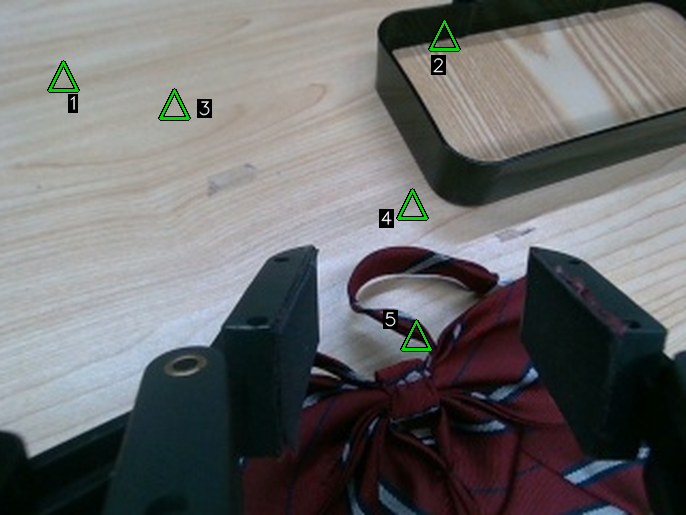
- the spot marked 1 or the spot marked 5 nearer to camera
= spot marked 5
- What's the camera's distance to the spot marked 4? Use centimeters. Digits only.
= 20.3
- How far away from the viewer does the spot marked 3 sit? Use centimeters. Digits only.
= 22.6
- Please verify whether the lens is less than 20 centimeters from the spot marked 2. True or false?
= False.
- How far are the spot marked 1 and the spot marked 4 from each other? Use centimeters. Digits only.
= 17.9
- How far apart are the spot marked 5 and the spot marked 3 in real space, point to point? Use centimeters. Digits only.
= 16.3
